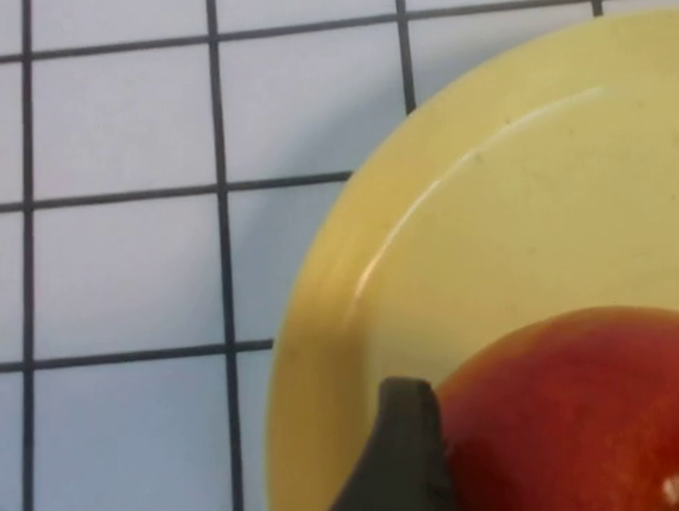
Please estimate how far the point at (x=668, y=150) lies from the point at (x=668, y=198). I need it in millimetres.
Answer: 12 millimetres
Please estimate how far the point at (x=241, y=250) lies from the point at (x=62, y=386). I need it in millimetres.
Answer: 54 millimetres
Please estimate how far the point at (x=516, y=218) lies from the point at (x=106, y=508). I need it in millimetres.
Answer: 118 millimetres
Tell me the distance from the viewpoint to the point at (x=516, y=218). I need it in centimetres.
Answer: 19.9 centimetres
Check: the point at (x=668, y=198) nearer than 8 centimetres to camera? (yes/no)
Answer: no
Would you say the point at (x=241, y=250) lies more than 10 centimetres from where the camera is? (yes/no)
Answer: yes
